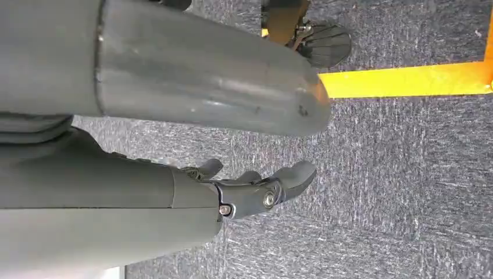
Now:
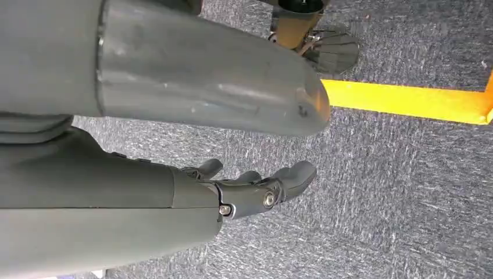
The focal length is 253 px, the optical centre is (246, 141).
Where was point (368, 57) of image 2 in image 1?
[361, 45]
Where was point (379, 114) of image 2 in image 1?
[381, 99]
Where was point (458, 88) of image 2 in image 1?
[457, 61]
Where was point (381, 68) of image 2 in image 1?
[376, 54]
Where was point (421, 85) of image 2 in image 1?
[418, 63]
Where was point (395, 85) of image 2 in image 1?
[392, 68]
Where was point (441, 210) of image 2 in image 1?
[461, 186]
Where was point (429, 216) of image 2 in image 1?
[450, 195]
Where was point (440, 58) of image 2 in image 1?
[433, 35]
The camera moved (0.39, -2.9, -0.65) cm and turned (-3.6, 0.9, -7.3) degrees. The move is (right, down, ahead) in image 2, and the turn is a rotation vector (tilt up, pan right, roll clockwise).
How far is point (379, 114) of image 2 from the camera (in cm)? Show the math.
Same point in image 1: (381, 99)
Lens distortion: small
Without the rotation = (381, 99) rotated by (3.6, -0.9, 7.3) degrees = (383, 100)
Shift in y = 100 - 114 = -14 px
Pixels from centre = 100 - 141 = -41 px
Depth = (focal length * move down - pixels from centre * move ahead) / shift = (253 * (-2.9) - (-41) * (-0.65)) / (-14) = (-733.7 - 26.65) / (-14) = -760.35 / (-14) = 54.3 cm
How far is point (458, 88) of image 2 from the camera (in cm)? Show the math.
Same point in image 1: (457, 61)
Lens distortion: small
Without the rotation = (457, 61) rotated by (3.6, -0.9, 7.3) degrees = (464, 72)
Shift in y = 72 - 88 = -16 px
Pixels from centre = 72 - 141 = -69 px
Depth = (focal length * move down - pixels from centre * move ahead) / shift = (253 * (-2.9) - (-69) * (-0.65)) / (-16) = (-733.7 - 44.85) / (-16) = -778.55 / (-16) = 48.7 cm
